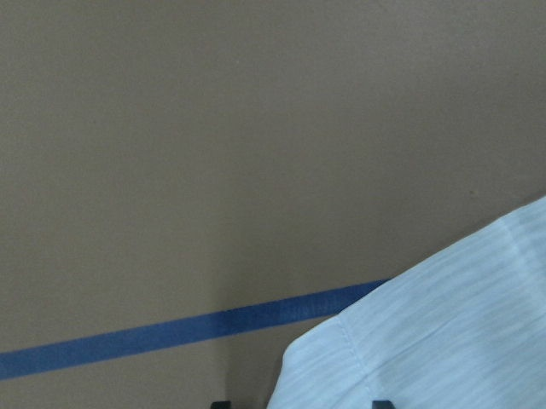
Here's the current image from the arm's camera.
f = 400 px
What's the camera depth reading for the surface at column 61, row 260 (millimeters)? A rough figure will do. -> Its depth is about 155 millimetres.
What's the camera's distance to the surface at column 145, row 162 (millimeters)? A rough figure will do. -> It's roughly 161 millimetres from the lens.
Measure the surface at column 220, row 278 to the surface at column 145, row 162, straight line. Use millimeters. A rough figure will do. -> The distance is about 56 millimetres.
